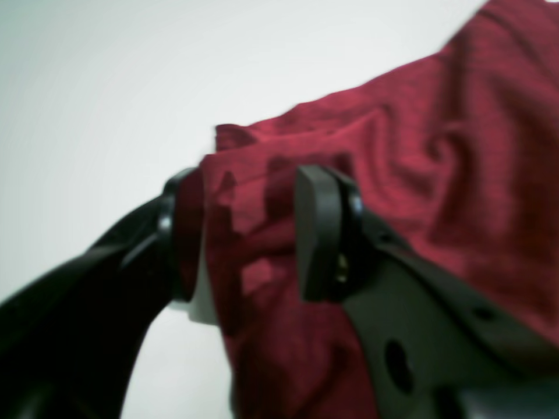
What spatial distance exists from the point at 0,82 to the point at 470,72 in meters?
0.343

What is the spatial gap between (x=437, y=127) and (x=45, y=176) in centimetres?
25.2

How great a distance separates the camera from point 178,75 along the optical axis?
0.197 metres

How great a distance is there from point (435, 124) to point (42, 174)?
0.833 feet

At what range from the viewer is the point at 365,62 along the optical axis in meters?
0.164

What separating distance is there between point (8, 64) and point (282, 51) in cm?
24.8

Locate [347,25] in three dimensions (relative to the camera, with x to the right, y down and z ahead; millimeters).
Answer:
(35, -97, 171)

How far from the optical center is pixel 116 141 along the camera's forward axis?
203 mm

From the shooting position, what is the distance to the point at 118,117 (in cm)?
20.6

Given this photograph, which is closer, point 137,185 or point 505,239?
point 505,239

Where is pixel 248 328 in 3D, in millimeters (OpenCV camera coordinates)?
(-14, 53, 140)

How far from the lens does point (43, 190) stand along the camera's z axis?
0.707 ft

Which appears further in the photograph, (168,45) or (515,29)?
(168,45)

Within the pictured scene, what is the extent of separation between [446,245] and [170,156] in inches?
6.00

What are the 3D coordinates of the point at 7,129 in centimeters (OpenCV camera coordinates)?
(-22.0, -6.5, 23.9)

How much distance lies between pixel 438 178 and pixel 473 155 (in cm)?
1.7

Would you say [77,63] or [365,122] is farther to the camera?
[77,63]

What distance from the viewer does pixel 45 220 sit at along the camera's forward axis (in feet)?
0.689

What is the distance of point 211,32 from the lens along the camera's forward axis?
196 mm

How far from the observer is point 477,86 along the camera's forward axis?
0.147 metres

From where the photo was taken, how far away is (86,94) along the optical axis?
0.719ft
